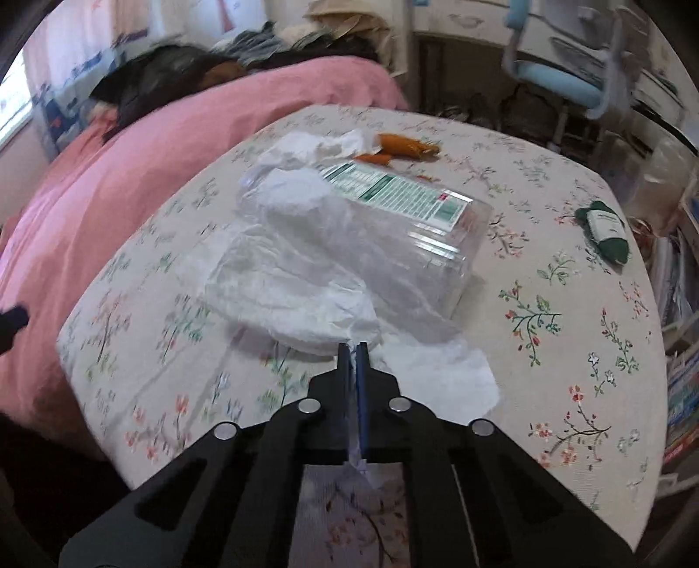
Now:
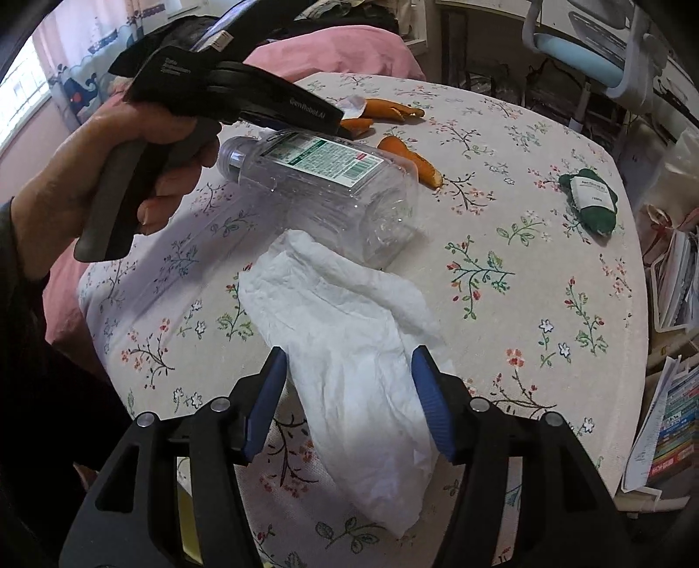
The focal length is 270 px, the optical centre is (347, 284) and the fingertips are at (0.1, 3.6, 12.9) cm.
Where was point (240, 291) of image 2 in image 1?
[280, 363]
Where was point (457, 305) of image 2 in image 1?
[523, 354]
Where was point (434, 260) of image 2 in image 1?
[493, 311]
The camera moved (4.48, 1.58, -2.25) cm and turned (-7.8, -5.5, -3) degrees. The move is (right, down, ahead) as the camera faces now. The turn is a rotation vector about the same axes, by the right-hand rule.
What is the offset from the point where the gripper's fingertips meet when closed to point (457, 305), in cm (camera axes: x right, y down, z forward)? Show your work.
In image 1: (523, 354)
Lens distortion: too large to triangulate
Depth: about 13.7 cm
Right of the camera: about 5.9 cm
Down from the camera: about 1.2 cm
Offset = (right, down, depth) - fingertips = (5.9, 1.2, 13.7) - (0.1, 3.6, 12.9) = (5.8, -2.4, 0.8) cm
Is that point where the fingertips would close? no
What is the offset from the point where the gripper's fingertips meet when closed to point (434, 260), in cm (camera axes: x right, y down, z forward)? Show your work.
In image 1: (493, 311)
Lens distortion: too large to triangulate
Depth: about 15.3 cm
Right of the camera: about 5.1 cm
Down from the camera: about -1.4 cm
Offset = (right, down, depth) - fingertips = (5.1, -1.4, 15.3) - (0.1, 3.6, 12.9) = (5.0, -5.0, 2.4) cm
Is that point where the fingertips would close? no
